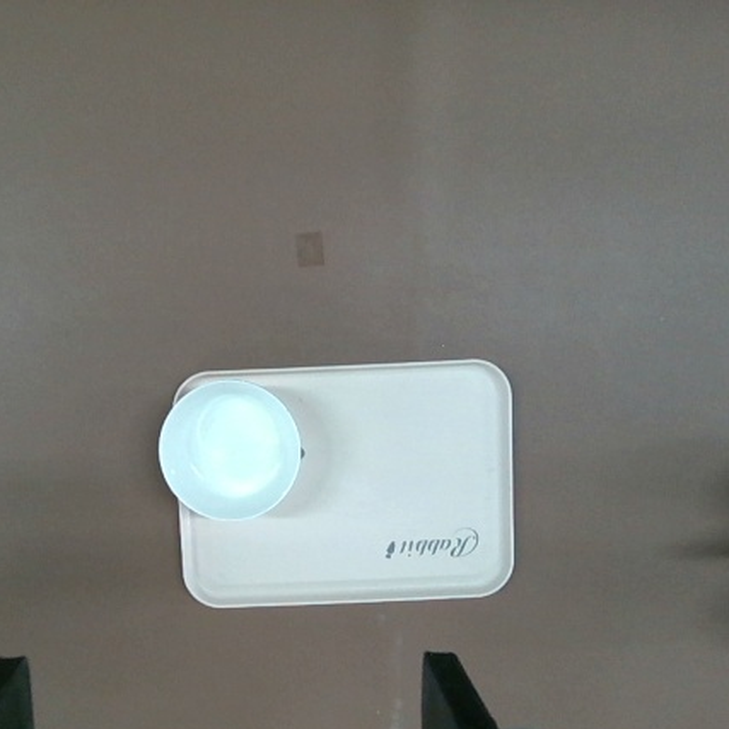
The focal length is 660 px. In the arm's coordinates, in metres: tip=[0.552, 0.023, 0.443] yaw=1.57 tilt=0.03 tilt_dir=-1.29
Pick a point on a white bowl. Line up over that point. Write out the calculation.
White bowl: at (231, 449)
Going straight down, the gripper lands at: (276, 441)
Error right in the image: about -0.040 m
Error up in the image: about -0.007 m
Image right, in the arm's axes = (cos(yaw), sin(yaw)) = (cos(1.57), sin(1.57)) = (0.001, 1.000)
Image up, in the arm's axes = (-sin(yaw), cos(yaw)) = (-1.000, 0.001)
Move = error right * image right + error up * image up = -0.040 * (0.001, 1.000) + (-0.007) * (-1.000, 0.001) = (0.007, -0.040) m
New position = tip + move = (0.552, 0.023) + (0.007, -0.040) = (0.559, -0.017) m
Distance to move = sqrt(0.007^2 + (-0.040)^2) = 0.041 m
Lined up already (within 0.02 m)? 0.041 >= 0.02, so no
